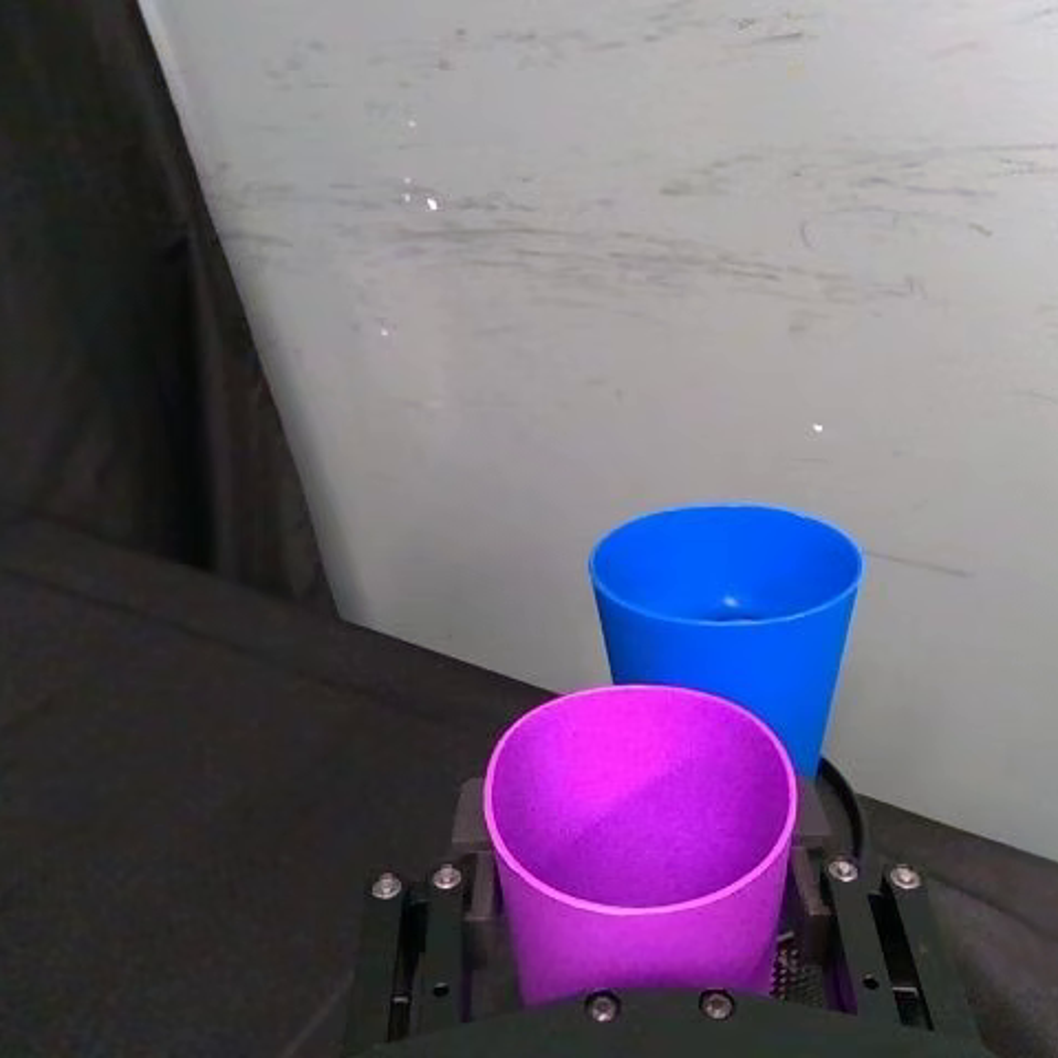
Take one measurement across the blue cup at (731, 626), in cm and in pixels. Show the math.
Physical size ~ 5.7 cm
Endpoints: (595, 596), (842, 652)
Size in the image = sqrt((842 - 595)**2 + (652 - 596)**2) = 253 px
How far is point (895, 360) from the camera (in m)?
0.534
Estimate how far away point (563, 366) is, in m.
0.687
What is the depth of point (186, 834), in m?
0.381
